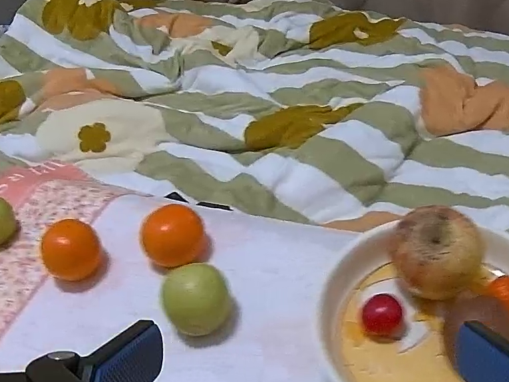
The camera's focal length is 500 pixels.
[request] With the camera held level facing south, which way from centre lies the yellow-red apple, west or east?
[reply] west
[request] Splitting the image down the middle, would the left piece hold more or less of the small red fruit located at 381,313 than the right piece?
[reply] less
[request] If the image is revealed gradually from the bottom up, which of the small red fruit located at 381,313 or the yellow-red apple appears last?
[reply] the yellow-red apple
